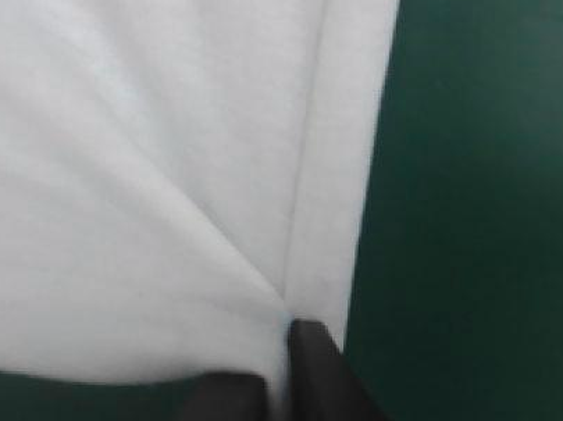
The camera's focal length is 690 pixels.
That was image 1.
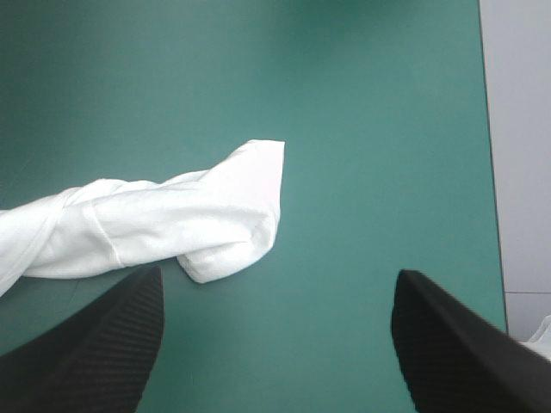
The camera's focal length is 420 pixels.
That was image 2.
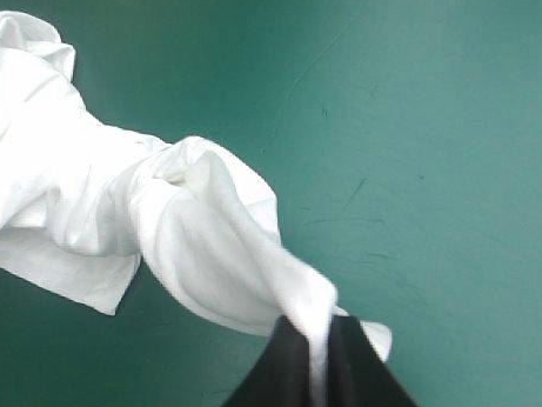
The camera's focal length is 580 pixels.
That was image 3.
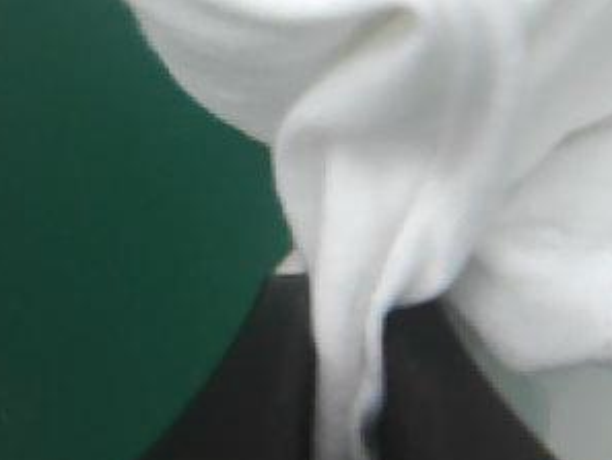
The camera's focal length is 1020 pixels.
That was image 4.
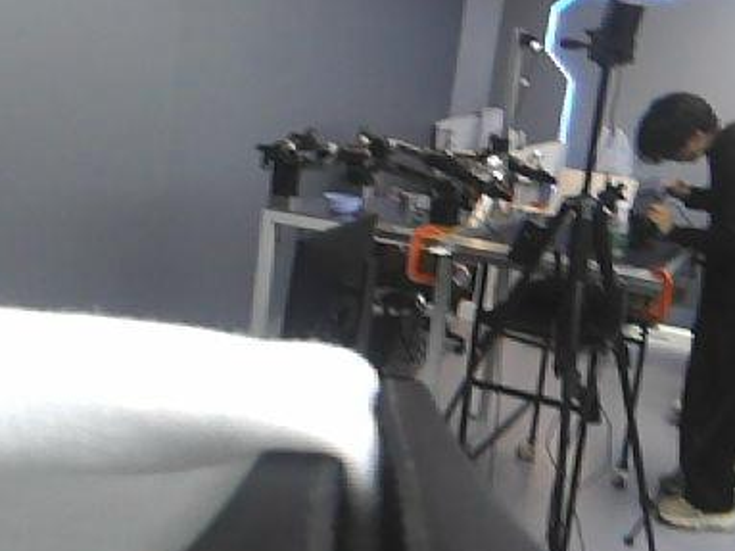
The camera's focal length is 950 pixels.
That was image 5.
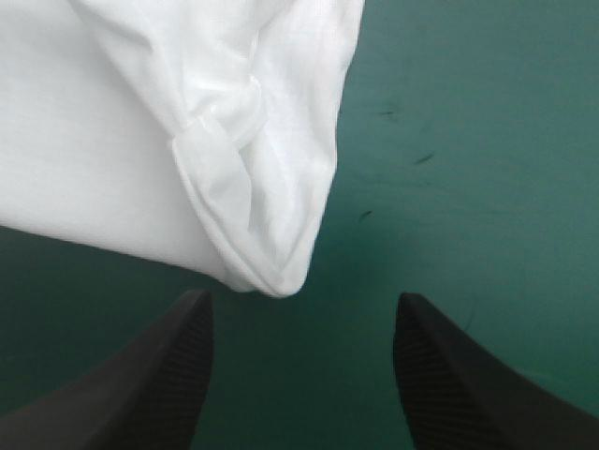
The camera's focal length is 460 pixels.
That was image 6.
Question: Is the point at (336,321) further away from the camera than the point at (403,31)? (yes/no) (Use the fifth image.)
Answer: No.

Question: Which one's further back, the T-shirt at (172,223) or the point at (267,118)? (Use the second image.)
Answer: My answer is the point at (267,118).

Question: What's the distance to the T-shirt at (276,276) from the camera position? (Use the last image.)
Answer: Depth: 6.5 inches.

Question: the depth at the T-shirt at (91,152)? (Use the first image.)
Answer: Its depth is about 5.6 inches.

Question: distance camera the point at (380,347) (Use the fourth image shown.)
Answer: Around 4.0 inches.

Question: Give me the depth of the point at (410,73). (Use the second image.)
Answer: Roughly 16.9 inches.

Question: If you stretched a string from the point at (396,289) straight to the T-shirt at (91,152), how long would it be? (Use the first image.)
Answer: Just about 2.8 inches.

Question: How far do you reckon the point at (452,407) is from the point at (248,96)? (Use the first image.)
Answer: Somewhere around 3.1 inches.

